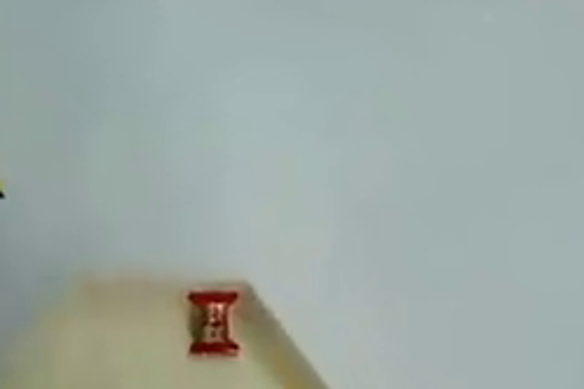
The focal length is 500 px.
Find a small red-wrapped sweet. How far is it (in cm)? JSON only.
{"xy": [209, 305], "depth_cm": 30.8}
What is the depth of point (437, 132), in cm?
48.4
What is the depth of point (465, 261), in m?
0.385
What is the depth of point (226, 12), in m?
0.581
